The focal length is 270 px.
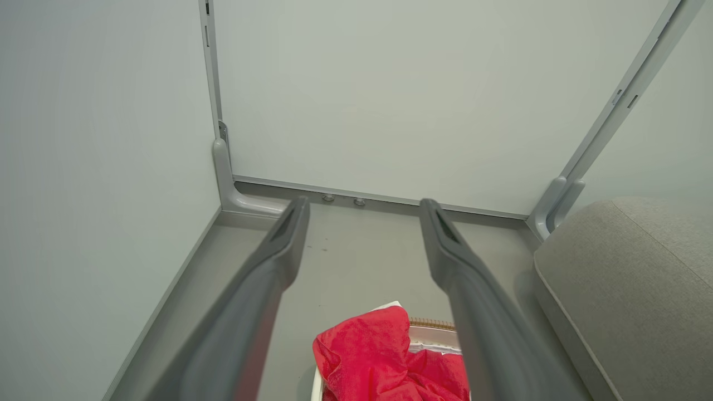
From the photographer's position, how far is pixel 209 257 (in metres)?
0.636

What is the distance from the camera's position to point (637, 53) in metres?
0.597

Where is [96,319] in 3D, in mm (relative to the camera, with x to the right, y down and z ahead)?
(-313, 154, 309)

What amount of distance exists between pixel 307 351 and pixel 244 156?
0.505 metres

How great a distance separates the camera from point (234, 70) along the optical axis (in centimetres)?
60.4

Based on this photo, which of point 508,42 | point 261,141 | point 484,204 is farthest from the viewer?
point 484,204

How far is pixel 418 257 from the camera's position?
29.61 inches

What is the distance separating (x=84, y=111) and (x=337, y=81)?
46.7cm

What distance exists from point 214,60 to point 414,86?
1.481ft

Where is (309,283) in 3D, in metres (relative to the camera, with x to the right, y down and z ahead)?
(-0.106, 0.212, 0.630)

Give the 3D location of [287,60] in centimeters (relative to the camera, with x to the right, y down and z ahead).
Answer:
(-15.1, -29.3, 59.6)

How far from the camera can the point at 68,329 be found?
27.1 cm

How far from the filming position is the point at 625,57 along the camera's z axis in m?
0.603

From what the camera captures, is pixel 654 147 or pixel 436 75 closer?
pixel 436 75

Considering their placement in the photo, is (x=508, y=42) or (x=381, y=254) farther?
(x=381, y=254)

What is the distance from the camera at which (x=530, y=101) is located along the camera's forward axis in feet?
2.173

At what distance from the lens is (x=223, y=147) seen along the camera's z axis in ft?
1.893

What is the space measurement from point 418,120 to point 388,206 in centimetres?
32.9

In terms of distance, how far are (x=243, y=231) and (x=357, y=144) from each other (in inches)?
15.06

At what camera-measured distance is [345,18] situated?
0.551 meters

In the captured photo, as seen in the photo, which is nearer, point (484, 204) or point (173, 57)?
point (173, 57)

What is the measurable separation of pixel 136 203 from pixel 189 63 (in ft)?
0.783

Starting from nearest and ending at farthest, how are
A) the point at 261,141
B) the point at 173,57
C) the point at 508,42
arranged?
the point at 173,57 → the point at 508,42 → the point at 261,141
